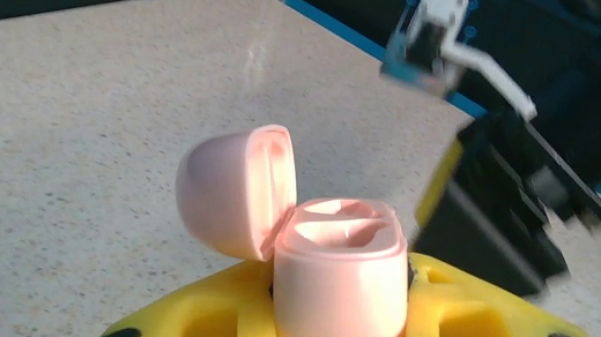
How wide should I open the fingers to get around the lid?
Roughly 1 in.
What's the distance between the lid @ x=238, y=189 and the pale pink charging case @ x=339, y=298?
Roughly 1 in.
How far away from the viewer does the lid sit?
Roughly 3 in.
